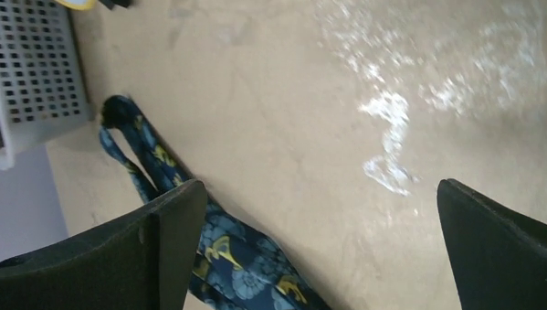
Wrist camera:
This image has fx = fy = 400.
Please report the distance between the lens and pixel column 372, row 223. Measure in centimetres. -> 24.9
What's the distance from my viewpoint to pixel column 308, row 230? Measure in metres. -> 0.295
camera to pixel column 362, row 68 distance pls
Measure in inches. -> 8.9
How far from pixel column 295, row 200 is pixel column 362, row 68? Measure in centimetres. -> 11.6
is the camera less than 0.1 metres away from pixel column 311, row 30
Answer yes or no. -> No.
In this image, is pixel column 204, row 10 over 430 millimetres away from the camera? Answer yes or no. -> No.
